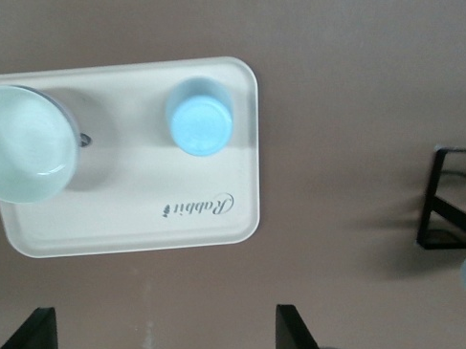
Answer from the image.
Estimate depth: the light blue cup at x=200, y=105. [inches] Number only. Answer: 12.7
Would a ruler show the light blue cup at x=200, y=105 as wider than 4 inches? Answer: No.
